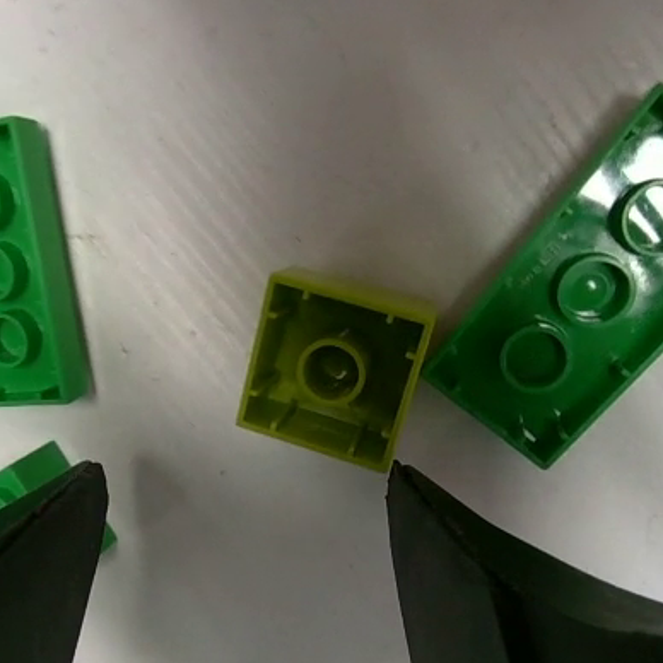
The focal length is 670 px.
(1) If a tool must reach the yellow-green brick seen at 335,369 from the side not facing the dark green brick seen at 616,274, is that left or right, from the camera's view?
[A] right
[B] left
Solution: [B]
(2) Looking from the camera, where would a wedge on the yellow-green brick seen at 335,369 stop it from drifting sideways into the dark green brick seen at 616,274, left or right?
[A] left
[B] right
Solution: [B]
